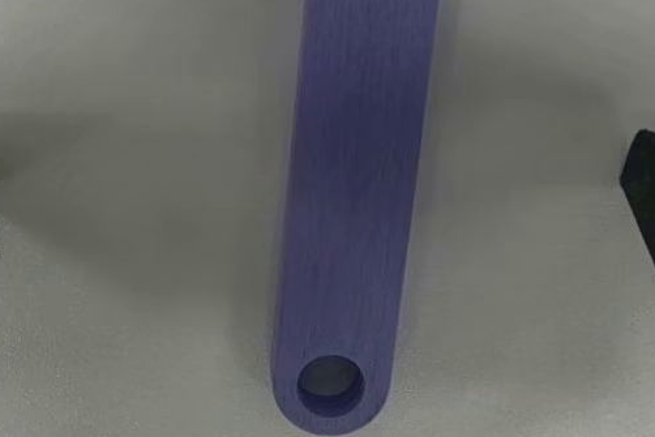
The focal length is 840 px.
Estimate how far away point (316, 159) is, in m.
0.119
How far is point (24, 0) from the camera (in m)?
0.122
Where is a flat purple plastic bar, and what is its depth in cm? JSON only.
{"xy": [363, 127], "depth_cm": 11.8}
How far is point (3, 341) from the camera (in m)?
0.134
